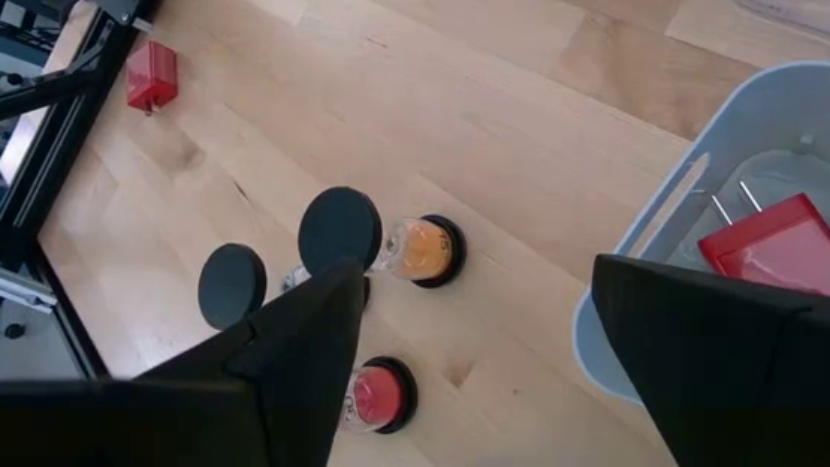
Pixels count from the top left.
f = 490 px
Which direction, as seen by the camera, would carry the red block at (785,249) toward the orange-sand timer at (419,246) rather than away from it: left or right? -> Left
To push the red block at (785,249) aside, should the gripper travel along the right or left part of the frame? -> Right
